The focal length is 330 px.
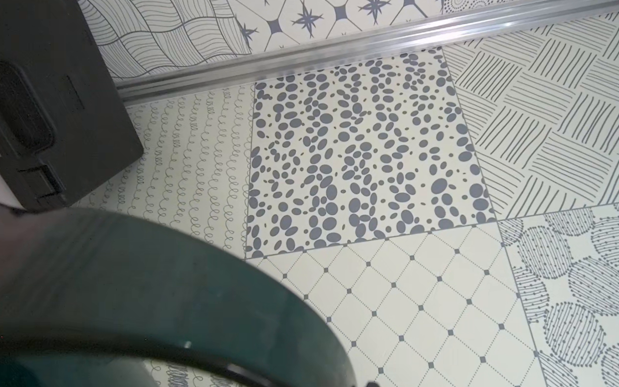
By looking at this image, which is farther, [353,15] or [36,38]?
[353,15]

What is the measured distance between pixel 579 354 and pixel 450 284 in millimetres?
143

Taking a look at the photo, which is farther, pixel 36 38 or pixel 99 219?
pixel 36 38

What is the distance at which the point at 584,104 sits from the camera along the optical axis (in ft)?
1.458

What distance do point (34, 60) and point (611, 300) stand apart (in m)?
0.719

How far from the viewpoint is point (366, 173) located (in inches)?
19.05

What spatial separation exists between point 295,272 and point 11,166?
0.357 meters

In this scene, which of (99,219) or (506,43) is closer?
(99,219)

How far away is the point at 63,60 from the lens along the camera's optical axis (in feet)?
1.575

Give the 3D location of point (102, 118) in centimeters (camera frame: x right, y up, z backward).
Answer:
(-30.2, 10.1, -53.0)

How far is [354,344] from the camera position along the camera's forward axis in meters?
0.380

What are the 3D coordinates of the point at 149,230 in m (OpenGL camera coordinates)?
(-0.030, -0.007, -0.067)

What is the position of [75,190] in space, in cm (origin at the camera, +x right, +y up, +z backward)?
(-30.1, 0.2, -46.5)

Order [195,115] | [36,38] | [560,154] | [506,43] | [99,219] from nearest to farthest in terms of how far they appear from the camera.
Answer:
1. [99,219]
2. [560,154]
3. [36,38]
4. [506,43]
5. [195,115]

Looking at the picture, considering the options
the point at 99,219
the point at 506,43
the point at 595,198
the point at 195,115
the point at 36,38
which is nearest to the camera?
the point at 99,219

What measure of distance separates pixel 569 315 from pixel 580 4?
47.1cm

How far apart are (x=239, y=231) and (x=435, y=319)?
0.293 metres

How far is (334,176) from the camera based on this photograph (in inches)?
19.48

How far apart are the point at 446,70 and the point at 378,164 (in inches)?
7.97

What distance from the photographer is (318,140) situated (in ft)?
1.755

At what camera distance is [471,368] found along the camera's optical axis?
33.4 cm

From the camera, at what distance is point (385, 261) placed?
1.359 feet

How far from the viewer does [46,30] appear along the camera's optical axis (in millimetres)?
467
